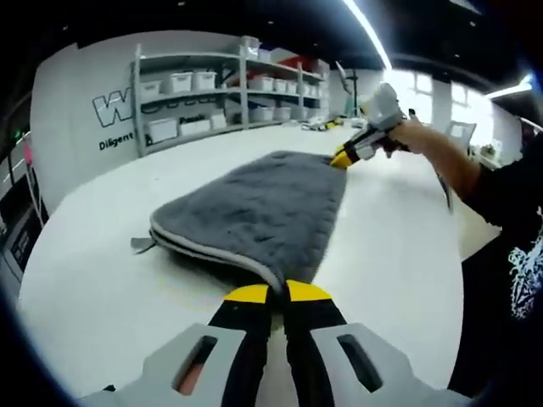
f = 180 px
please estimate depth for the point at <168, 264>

roughly 0.158 m

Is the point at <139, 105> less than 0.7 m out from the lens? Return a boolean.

false

